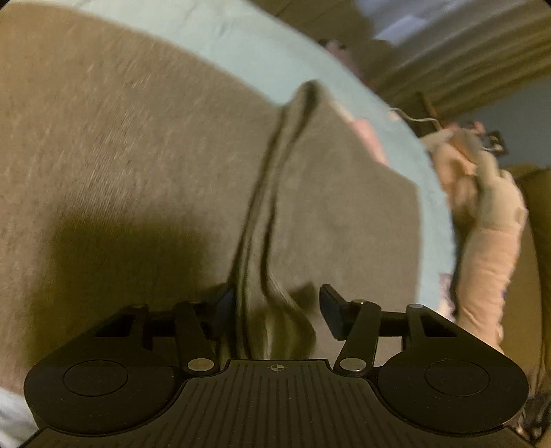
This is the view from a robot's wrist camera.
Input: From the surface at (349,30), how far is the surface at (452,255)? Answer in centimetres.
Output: 101.7
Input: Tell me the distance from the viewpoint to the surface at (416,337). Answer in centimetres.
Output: 6.9
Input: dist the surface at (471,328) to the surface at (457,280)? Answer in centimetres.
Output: 12.4
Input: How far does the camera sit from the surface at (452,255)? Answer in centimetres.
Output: 51.2
